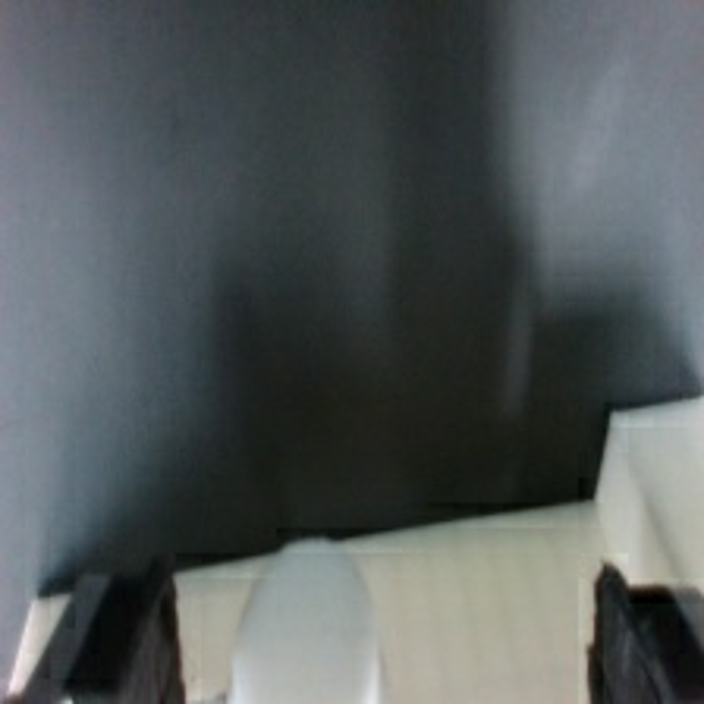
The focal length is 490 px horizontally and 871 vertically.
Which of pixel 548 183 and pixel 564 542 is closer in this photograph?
pixel 548 183

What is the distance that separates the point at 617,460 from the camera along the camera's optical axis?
9.9cm

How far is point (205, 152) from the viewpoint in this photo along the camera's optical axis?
0.074 metres

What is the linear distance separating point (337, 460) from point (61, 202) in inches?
2.11

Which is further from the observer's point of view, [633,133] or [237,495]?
[237,495]

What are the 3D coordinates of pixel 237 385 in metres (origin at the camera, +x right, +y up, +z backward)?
(-0.022, -0.004, -0.090)

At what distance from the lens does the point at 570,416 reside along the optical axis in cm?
10.0

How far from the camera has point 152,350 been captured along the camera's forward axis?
0.282 ft

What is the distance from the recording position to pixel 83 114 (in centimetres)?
7.0

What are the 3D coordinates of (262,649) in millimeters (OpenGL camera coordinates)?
(-13, -23, -68)

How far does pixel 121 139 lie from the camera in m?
0.072

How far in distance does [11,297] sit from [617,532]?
11.3cm

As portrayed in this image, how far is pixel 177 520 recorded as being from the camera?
0.332ft

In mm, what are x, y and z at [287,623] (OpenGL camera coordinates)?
(-10, -22, -70)

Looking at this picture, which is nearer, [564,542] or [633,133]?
[633,133]

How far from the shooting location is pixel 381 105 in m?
0.074

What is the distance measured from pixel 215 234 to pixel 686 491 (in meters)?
0.087

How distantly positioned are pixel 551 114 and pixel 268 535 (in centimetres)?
7.1

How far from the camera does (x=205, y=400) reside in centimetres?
9.1

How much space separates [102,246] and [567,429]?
0.288 ft
